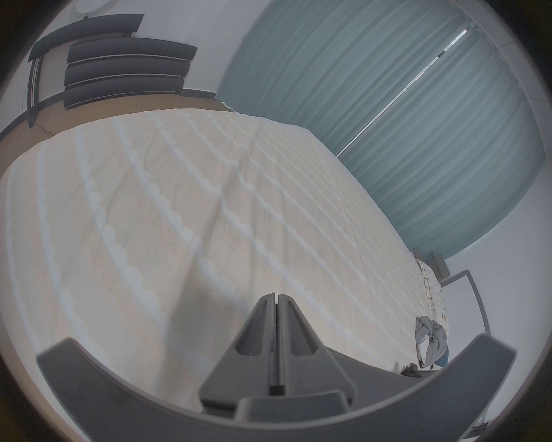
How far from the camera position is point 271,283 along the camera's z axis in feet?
0.632

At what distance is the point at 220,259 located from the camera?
17.2 cm

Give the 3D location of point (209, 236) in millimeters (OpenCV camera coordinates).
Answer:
(-83, 20, 179)

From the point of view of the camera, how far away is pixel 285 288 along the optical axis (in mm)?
200

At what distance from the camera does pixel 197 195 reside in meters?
0.201

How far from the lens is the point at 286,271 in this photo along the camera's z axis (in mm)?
218

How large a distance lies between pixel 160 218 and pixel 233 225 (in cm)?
9.8

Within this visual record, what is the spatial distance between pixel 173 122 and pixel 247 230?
0.292 meters

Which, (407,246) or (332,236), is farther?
(407,246)

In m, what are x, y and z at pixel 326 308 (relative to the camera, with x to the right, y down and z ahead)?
(0.085, 0.145, 0.220)

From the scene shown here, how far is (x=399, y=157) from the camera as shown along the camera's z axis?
3.368 ft

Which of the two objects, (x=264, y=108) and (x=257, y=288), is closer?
(x=257, y=288)

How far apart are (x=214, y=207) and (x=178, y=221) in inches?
2.18

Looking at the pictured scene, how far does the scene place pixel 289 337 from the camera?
0.056 meters

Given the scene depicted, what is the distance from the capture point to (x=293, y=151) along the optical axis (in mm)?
519

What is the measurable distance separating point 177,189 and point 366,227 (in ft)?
2.057

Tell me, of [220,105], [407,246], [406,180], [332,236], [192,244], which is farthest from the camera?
[220,105]

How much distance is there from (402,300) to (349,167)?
3.942ft

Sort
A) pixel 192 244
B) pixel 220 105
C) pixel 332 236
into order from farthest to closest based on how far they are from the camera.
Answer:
pixel 220 105 → pixel 332 236 → pixel 192 244

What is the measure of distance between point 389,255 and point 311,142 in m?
0.728

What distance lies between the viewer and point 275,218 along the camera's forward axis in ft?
0.877

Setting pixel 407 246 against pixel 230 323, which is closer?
pixel 230 323

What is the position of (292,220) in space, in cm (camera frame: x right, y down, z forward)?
(3.5, -0.1, 29.1)
